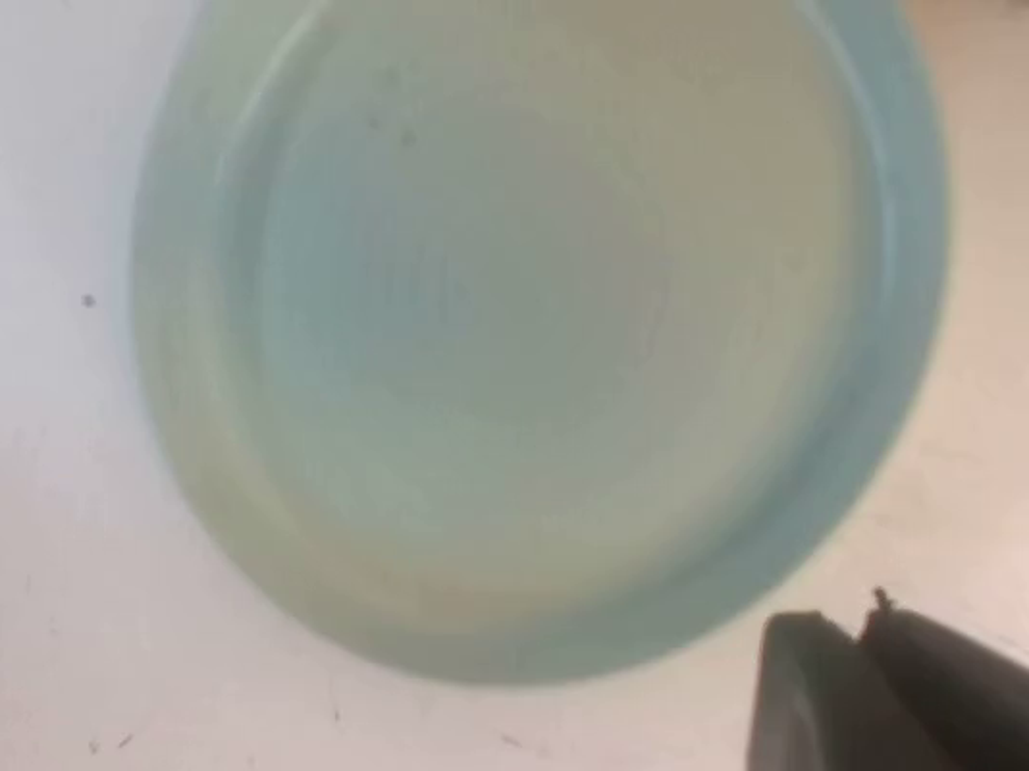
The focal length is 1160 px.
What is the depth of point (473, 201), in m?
0.283
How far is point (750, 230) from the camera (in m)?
0.255
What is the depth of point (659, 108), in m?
0.263
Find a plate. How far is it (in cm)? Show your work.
Pixel: (538, 328)
Opposite edges: (137, 342), (929, 342)
Span in pixels = 929 − 137 = 792 px
Real span ≈ 20.3 cm
Depth = focal length × real span / span in pixels = 1160 × 20.3 / 792 = 29.7 cm
